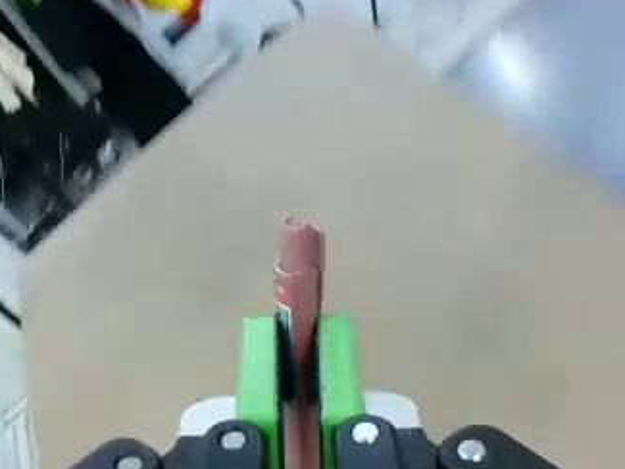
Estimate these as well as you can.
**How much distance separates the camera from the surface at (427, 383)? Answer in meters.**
The distance from the camera to the surface at (427, 383) is 0.529 m.

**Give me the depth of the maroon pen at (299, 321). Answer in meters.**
The camera is separated from the maroon pen at (299, 321) by 0.143 m.

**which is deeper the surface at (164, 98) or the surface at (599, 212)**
Checking the surface at (164, 98) against the surface at (599, 212), the farther from the camera turns out to be the surface at (164, 98).

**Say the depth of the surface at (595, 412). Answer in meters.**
The depth of the surface at (595, 412) is 0.441 m.

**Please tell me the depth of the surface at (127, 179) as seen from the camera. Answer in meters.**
The distance from the camera to the surface at (127, 179) comes out to 0.974 m.

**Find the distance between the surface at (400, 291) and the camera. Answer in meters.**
The camera sees the surface at (400, 291) at a depth of 0.597 m.

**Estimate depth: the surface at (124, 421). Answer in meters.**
The estimated depth of the surface at (124, 421) from the camera is 0.681 m.

